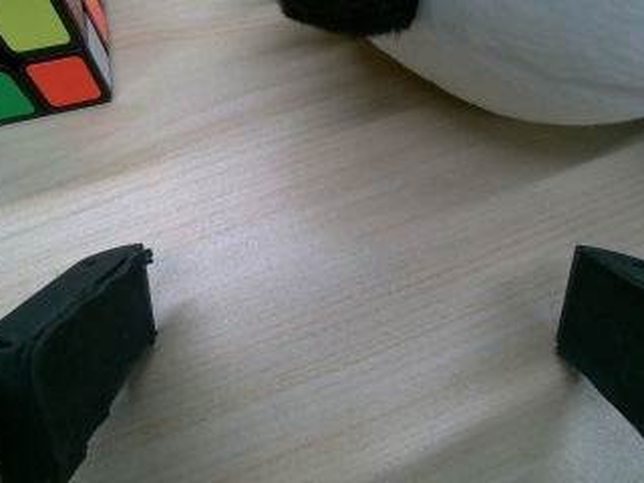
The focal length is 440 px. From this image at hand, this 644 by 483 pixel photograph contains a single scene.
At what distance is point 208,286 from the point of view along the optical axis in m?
0.102

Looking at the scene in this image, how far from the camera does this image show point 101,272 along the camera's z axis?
2.85 inches

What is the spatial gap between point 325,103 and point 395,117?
2.1cm

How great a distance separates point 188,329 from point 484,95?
0.274ft

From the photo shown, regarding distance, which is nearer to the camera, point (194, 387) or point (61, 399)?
point (61, 399)

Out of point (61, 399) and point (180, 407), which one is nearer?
point (61, 399)

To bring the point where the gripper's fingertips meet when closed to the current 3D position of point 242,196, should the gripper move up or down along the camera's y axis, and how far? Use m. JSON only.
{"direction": "up", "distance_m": 0.019}

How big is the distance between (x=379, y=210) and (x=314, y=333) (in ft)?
0.118

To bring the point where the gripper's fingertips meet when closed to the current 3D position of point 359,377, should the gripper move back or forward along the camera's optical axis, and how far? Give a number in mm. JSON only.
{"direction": "back", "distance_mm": 20}

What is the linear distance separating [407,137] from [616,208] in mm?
57

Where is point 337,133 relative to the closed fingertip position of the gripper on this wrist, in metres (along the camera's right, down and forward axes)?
(-0.004, -0.038, 0.010)

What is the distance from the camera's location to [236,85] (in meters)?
0.132

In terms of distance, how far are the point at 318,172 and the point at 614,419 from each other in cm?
8.7

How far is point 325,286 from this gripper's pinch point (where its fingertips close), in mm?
13

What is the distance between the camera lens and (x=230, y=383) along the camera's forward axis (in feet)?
0.304

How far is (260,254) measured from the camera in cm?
10.6

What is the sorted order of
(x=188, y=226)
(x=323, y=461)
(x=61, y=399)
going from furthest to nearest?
1. (x=188, y=226)
2. (x=323, y=461)
3. (x=61, y=399)

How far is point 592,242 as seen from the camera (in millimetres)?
109

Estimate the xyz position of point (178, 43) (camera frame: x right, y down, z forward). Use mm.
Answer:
(-47, -64, 140)

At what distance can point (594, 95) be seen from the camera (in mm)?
82

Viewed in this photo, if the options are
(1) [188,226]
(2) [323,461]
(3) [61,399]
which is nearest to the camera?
(3) [61,399]

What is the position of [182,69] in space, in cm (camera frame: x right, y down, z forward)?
(-4.4, -5.4, 13.5)

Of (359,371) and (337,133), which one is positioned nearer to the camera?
(359,371)

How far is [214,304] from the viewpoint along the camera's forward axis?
10.0 centimetres

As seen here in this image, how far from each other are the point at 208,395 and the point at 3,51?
0.097 meters

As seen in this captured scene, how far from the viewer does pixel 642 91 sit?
3.11 inches

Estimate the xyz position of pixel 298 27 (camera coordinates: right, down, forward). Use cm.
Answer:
(-0.8, -7.1, 14.4)
